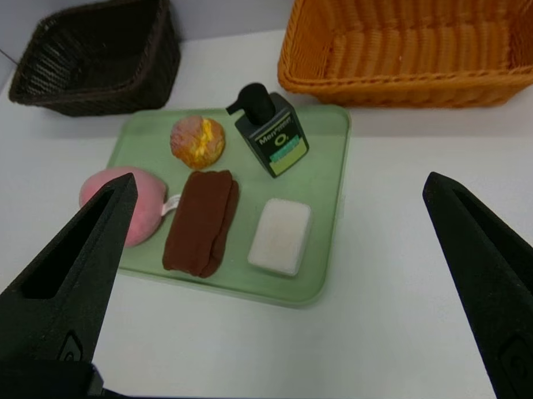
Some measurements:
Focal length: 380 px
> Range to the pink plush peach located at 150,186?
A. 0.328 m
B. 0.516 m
B
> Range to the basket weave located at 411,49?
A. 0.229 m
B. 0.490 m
B
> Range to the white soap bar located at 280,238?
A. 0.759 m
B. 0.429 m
B
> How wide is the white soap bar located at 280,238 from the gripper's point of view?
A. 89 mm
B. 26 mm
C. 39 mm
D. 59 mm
D
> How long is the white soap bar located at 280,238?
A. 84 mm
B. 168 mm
A
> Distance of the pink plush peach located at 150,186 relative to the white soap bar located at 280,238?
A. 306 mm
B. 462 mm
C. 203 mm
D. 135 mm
C
